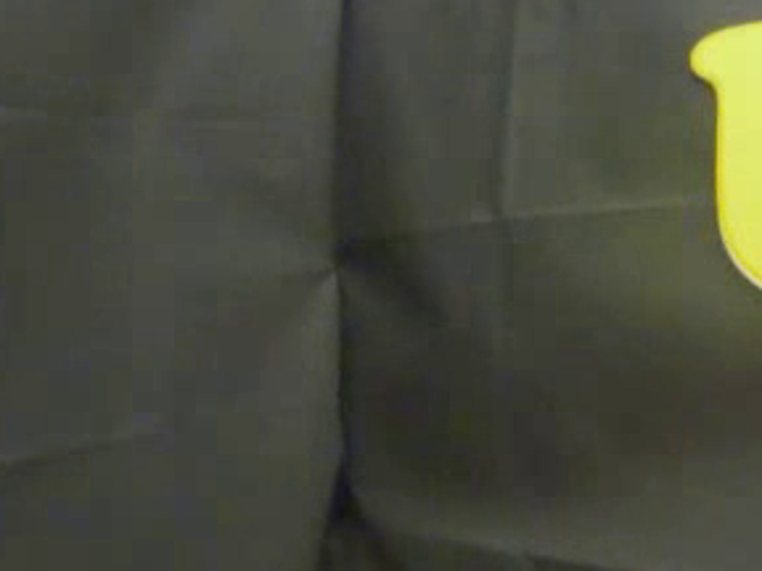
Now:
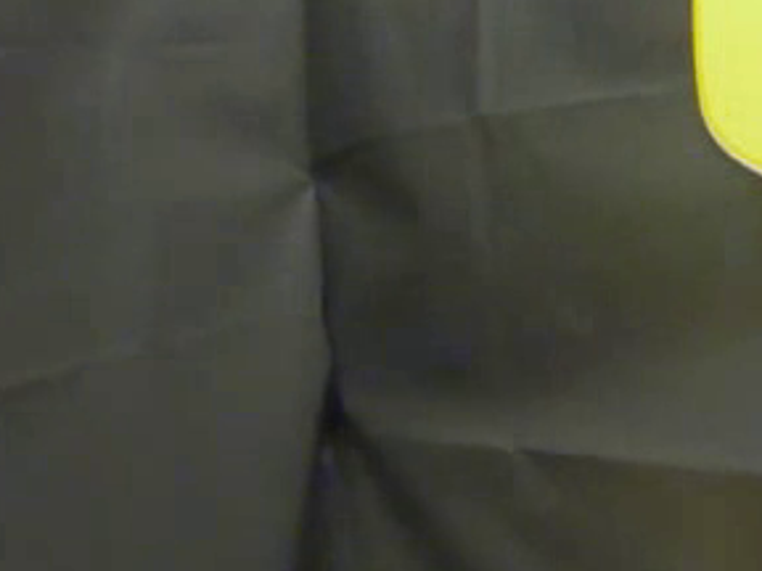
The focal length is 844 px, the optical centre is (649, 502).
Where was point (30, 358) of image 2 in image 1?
[51, 430]
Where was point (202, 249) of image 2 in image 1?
[225, 332]
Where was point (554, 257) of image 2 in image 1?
[569, 365]
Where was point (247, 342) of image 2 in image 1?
[264, 426]
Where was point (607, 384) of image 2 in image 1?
[614, 492]
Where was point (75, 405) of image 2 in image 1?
[92, 480]
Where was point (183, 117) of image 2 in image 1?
[214, 198]
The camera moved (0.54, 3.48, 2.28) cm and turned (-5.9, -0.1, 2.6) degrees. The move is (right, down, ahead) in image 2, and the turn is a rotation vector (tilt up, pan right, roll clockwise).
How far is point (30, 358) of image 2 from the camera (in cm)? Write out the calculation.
In image 1: (51, 430)
Lens distortion: too large to triangulate
Depth ≈ 63.2 cm
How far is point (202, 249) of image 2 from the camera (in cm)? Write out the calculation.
In image 1: (225, 332)
Lens distortion: too large to triangulate
Depth ≈ 78.7 cm
